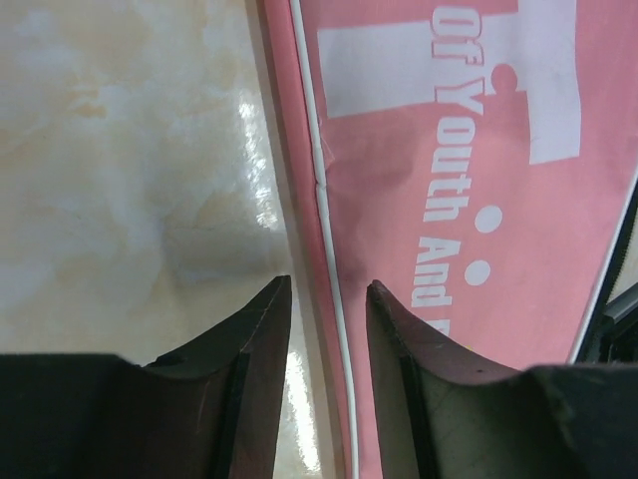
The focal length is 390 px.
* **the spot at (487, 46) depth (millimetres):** 138
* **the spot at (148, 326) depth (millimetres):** 135
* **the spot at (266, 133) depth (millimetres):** 141
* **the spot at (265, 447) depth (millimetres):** 99
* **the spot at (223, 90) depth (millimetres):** 129
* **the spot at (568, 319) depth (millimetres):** 191
